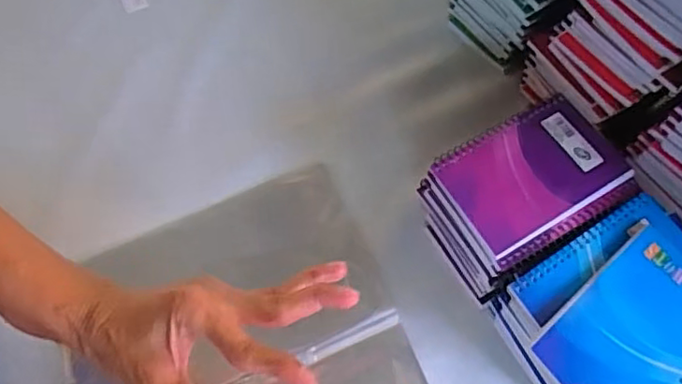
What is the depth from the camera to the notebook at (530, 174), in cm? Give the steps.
Opposite edges: (461, 221), (594, 128)
True span across the view ≈ 12.2 cm
Span in pixels = sqrt((594 - 461)^2 + (221 - 128)^2) = 162 px
Focal length ≈ 580 px
Distance = focal length * true span / span in pixels = 580 * 12.2 / 162 = 43.7 cm
